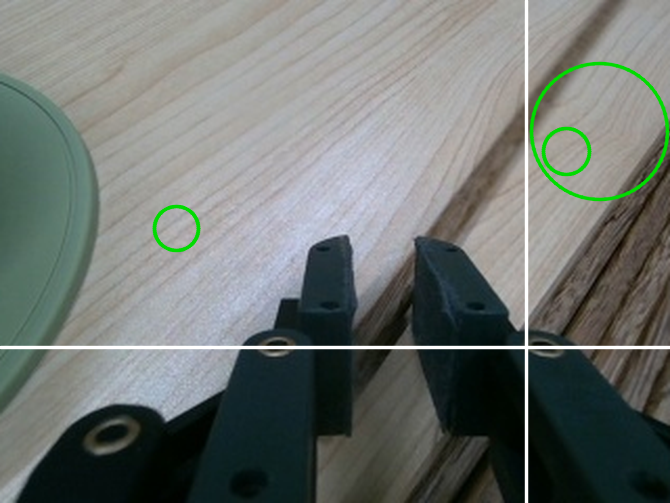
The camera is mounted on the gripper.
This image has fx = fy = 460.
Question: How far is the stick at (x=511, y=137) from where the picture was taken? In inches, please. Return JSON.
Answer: {"estimate_in": 5.8}

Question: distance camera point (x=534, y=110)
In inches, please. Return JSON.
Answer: {"estimate_in": 6.0}

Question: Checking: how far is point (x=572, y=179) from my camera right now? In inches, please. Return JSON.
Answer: {"estimate_in": 5.4}

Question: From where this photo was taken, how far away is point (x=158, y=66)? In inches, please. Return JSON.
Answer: {"estimate_in": 6.4}

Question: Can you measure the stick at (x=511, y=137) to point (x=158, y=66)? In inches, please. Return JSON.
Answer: {"estimate_in": 4.9}

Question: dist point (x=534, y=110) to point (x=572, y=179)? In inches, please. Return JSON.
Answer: {"estimate_in": 1.2}

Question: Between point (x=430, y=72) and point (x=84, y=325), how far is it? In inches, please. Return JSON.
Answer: {"estimate_in": 5.4}

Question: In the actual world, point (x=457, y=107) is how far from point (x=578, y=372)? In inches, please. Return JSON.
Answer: {"estimate_in": 4.4}

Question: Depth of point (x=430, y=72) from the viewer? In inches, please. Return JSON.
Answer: {"estimate_in": 6.4}

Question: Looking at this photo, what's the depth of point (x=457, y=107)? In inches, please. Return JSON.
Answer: {"estimate_in": 6.0}

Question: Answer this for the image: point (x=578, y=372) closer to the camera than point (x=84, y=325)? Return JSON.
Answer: {"estimate": true}

